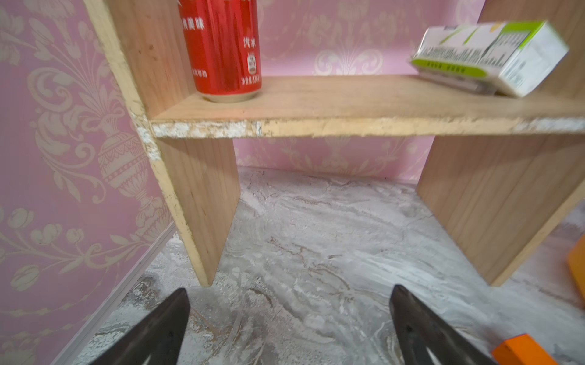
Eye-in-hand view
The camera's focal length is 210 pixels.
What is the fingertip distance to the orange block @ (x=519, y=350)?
10.1 inches
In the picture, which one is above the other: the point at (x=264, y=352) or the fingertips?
the fingertips
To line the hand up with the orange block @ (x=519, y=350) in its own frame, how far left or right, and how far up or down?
right: 8.5 inches, down: 5.3 inches
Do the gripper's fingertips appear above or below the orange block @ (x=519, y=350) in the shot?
above
